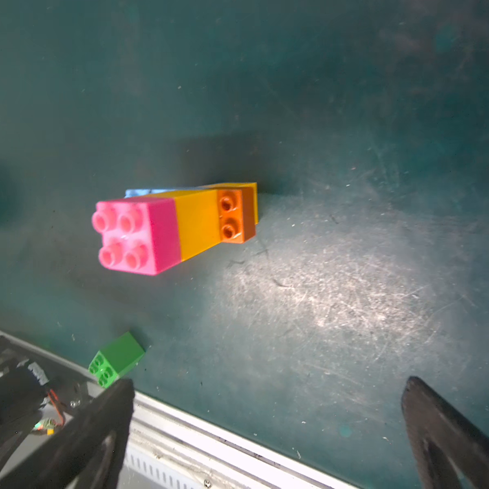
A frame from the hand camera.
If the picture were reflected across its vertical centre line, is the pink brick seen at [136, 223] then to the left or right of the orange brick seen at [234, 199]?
Right.
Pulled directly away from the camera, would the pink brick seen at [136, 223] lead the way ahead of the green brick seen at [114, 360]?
No.
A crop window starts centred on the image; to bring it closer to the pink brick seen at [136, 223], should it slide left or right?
Left.
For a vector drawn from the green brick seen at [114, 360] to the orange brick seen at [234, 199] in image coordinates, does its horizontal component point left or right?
Right.
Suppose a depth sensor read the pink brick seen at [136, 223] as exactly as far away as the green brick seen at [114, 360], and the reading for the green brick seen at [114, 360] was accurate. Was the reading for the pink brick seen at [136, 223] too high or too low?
Too high.
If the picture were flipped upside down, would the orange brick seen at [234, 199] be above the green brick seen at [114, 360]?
No.
